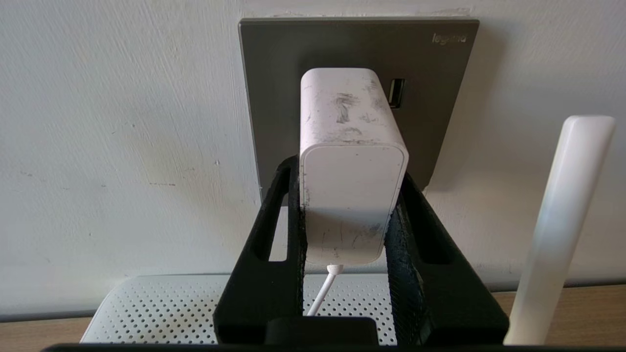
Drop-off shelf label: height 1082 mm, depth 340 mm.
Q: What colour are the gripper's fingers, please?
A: They are black.
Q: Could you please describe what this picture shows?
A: A black gripper is around a scuffed white power adapter at a dark grey wall plate, with a perforated white object below and a white rod-like object to the right.
Q: In three-dimensional space, how far apart are the spot at pixel <224, 29> and the spot at pixel <563, 157>? Reply in plain English.
A: Roughly 0.120 metres in a straight line.
Q: Tell me how far into the scene the white adapter at <353, 195> sits, measured from the camera. Reply in plain English.
A: It's roughly 0.097 metres from the lens.
Q: How far off is the white adapter at <353, 195> from the dark grey wall socket at <273, 98>? Reply in plain English.
A: About 0.056 metres apart.
Q: Estimate the distance between the camera and the spot at pixel <492, 27>. Reply in plain English.
A: The camera is 0.127 metres from the spot at pixel <492, 27>.
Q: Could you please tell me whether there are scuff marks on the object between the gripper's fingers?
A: Yes, it has dark scuff marks on it.
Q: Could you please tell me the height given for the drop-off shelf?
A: The drop-off shelf's height is given as 1082 mm.
